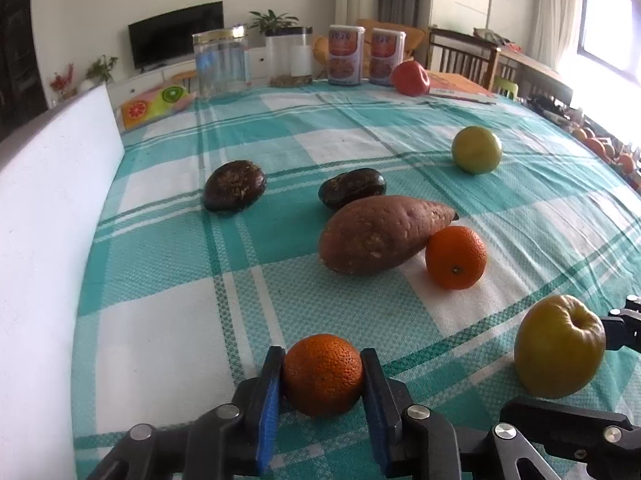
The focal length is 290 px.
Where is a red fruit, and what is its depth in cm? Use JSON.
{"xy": [412, 77], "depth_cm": 38.4}
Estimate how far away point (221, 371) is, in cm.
12.2
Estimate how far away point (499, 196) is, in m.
0.223
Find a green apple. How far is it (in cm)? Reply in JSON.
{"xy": [476, 149], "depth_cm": 21.9}
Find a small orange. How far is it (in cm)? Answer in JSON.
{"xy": [322, 374], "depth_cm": 9.8}
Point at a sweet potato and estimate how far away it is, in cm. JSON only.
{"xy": [381, 233], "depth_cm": 13.3}
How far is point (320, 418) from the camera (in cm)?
11.2
